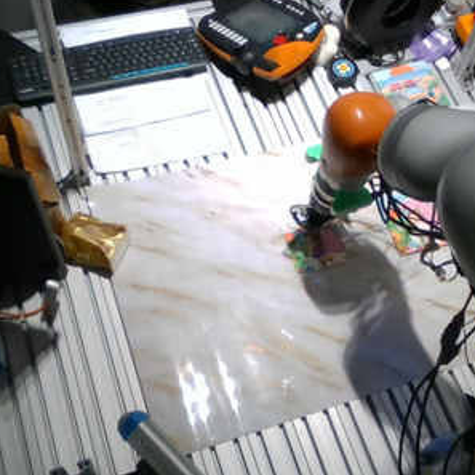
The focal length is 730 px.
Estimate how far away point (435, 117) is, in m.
0.979
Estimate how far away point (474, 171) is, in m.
0.813
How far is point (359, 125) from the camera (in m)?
1.129
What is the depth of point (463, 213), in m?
0.819
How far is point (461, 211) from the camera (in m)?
0.820
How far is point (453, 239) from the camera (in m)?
0.854
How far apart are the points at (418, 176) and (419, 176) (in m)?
0.002
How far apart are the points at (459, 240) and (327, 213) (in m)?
0.582
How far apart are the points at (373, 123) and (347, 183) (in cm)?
15.7
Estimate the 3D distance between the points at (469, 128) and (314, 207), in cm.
50.8
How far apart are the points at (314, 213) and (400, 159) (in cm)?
45.5
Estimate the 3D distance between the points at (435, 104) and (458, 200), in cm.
24.3
